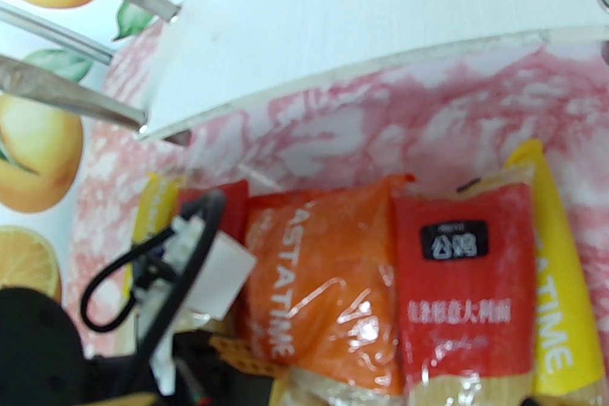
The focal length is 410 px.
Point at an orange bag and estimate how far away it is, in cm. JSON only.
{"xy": [320, 286], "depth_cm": 23.9}
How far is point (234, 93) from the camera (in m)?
0.316
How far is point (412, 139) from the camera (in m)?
0.296
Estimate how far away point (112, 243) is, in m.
0.522
